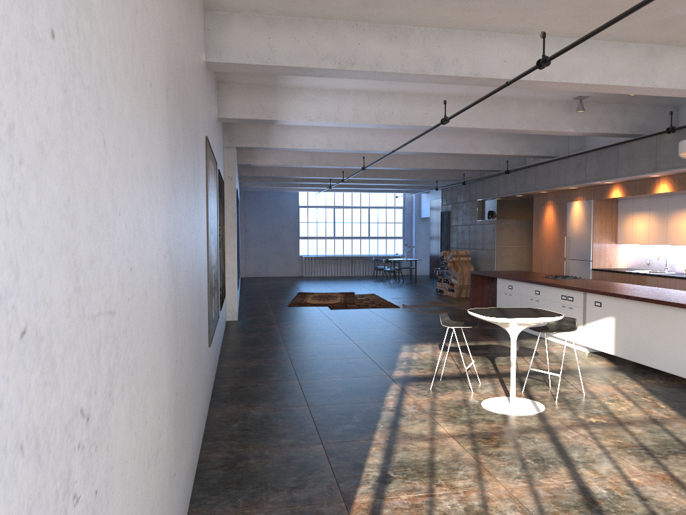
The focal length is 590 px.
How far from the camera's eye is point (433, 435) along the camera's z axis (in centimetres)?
508

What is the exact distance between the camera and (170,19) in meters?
3.07

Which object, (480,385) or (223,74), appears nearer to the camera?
(480,385)

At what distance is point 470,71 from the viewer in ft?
21.6

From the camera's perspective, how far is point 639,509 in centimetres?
370

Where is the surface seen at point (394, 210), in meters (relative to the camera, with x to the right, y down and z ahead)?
(1.17, -2.61, 26.02)

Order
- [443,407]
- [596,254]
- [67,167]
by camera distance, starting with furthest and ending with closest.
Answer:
[596,254] > [443,407] > [67,167]

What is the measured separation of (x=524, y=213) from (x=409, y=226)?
34.4 feet

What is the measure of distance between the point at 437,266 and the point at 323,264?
4.92 metres

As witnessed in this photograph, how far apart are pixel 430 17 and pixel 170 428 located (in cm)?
498

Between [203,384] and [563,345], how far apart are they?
6.02 metres

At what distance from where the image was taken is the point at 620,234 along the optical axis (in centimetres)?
1208

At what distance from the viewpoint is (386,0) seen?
5708 mm

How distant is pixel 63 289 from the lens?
1.20m

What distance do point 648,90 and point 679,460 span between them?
15.1 feet

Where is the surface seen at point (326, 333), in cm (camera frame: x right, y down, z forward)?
(-73, 110, 1039)

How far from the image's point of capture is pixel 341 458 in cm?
456

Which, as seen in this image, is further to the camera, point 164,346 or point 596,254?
point 596,254

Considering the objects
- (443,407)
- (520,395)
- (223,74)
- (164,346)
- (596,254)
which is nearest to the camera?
(164,346)

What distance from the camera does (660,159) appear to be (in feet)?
30.7

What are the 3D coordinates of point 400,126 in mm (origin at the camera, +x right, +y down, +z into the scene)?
(524, -2318, 9553)

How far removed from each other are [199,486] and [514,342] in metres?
3.29

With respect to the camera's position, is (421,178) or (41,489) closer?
(41,489)
